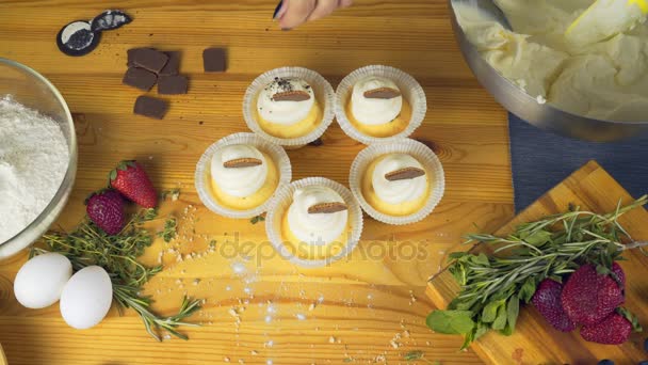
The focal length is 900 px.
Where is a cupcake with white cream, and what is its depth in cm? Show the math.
Location: (314, 222)
Endpoints: (266, 224), (361, 219)
Size in pixels = sqrt((361 - 266)^2 + (224 - 219)^2) = 95 px
Physical size ≈ 8.1 cm
Distance from the camera = focal length * physical size / size in pixels = 900 * 8.1 / 95 = 76.7 cm
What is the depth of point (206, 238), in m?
0.80
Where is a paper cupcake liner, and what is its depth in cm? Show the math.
Location: (286, 202)
Endpoints: (265, 220), (361, 221)
Size in pixels = sqrt((361 - 265)^2 + (221 - 220)^2) = 96 px
Physical size ≈ 8.3 cm
Distance from the camera = focal length * physical size / size in pixels = 900 * 8.3 / 96 = 77.8 cm
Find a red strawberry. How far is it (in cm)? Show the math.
Location: (593, 294)
Endpoints: (565, 311), (624, 274)
Size in pixels = sqrt((624 - 565)^2 + (311 - 274)^2) = 70 px
Physical size ≈ 5.2 cm
Distance from the camera = focal length * physical size / size in pixels = 900 * 5.2 / 70 = 66.9 cm
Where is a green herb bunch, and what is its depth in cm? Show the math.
Location: (527, 267)
Endpoints: (428, 322), (646, 201)
Size in pixels = sqrt((646 - 428)^2 + (322 - 201)^2) = 249 px
Physical size ≈ 19.6 cm
Distance from the camera = focal length * physical size / size in pixels = 900 * 19.6 / 249 = 70.8 cm
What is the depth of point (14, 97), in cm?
81.6
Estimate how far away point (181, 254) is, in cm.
79.2
